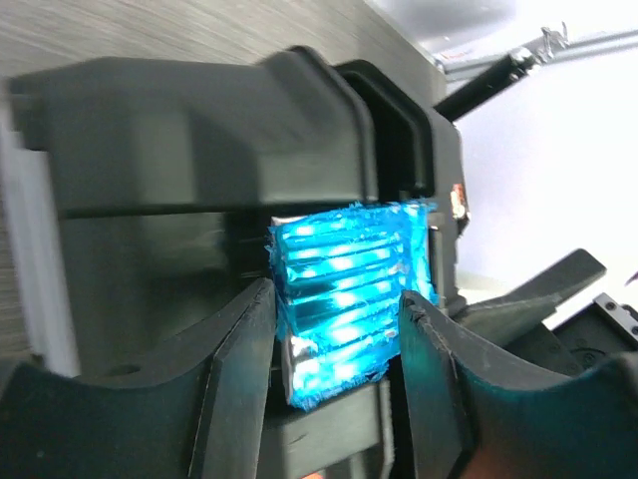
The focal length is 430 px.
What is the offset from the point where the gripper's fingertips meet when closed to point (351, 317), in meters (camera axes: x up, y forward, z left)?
(-0.011, 0.014, -0.007)

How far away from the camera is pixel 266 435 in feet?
0.493

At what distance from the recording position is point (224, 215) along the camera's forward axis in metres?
0.148

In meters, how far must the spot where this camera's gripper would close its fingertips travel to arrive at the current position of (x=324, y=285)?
0.009

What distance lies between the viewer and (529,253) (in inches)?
31.94

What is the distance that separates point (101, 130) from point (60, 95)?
1.6 cm

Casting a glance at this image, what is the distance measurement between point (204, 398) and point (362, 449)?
125 mm

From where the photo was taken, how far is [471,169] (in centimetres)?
87.2

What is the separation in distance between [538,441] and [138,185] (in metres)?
0.122

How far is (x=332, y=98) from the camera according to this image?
0.165 meters

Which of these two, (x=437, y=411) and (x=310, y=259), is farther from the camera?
(x=310, y=259)

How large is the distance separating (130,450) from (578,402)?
5.1cm

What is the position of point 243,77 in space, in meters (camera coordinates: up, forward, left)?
(0.061, 0.164, 0.028)

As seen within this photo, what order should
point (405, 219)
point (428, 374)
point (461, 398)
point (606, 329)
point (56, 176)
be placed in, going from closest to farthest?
point (461, 398) → point (428, 374) → point (56, 176) → point (405, 219) → point (606, 329)

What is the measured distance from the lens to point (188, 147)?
14.0 cm

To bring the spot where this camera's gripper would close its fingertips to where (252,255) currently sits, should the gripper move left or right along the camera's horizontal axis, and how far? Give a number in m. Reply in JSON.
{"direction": "left", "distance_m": 0.030}

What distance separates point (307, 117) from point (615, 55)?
2.671ft

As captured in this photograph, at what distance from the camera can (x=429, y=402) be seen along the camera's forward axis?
9.1 centimetres

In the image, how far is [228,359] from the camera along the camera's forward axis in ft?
0.281

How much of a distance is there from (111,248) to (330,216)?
0.072m

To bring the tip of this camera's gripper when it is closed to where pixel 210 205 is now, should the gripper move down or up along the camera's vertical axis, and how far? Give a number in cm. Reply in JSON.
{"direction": "up", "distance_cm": 3.0}

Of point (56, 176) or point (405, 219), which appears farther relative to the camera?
point (405, 219)

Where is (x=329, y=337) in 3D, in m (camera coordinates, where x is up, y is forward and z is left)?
(-0.036, 0.159, -0.004)

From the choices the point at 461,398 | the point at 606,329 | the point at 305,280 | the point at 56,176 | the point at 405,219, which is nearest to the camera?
the point at 461,398

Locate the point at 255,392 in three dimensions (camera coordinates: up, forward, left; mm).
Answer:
(-39, 111, 16)

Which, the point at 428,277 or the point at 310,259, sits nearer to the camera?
the point at 310,259

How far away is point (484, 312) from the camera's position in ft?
0.731
